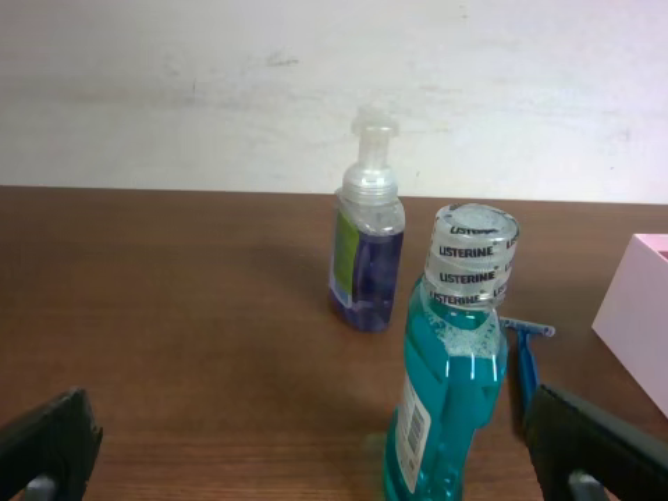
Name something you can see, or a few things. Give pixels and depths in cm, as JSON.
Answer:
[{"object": "mouthwash bottle", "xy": [450, 363], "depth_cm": 17.4}]

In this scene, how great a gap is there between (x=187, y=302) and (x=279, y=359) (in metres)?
0.11

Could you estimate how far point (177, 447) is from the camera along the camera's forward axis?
0.28 m

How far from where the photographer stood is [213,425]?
0.959 ft

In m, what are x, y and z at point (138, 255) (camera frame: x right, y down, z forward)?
(-0.208, 0.005, 0.470)

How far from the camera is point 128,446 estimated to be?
0.28m

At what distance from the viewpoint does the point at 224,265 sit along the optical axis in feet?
1.51

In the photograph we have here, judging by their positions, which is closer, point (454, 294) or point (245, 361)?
point (454, 294)

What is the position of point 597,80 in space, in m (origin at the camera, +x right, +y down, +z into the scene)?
(0.325, -0.211, 0.568)

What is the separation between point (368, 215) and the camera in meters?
0.34

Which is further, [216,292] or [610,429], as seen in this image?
[216,292]

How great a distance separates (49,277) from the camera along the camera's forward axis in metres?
0.43

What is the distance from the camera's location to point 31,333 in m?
0.36

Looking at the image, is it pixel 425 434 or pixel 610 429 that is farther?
pixel 425 434

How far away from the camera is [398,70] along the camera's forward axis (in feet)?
1.82

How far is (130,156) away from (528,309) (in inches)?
20.55

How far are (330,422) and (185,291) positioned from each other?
19.7cm

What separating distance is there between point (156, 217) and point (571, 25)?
1.782ft
